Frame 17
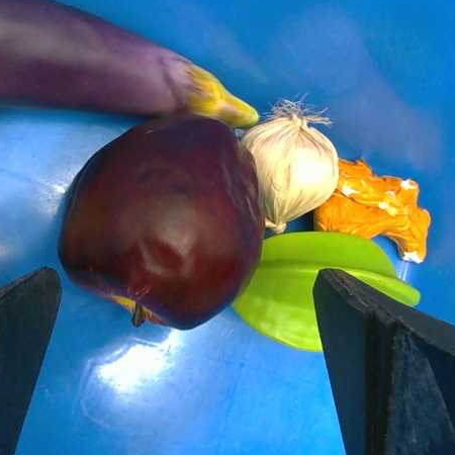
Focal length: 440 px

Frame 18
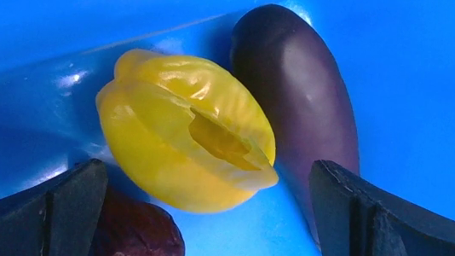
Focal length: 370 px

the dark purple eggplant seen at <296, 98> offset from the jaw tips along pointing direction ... 2.9 cm
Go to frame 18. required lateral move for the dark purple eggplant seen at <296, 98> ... right
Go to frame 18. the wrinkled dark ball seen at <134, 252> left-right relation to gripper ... left
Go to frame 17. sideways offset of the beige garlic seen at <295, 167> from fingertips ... 4.6 cm right
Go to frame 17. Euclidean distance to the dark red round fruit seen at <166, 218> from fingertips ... 2.3 cm
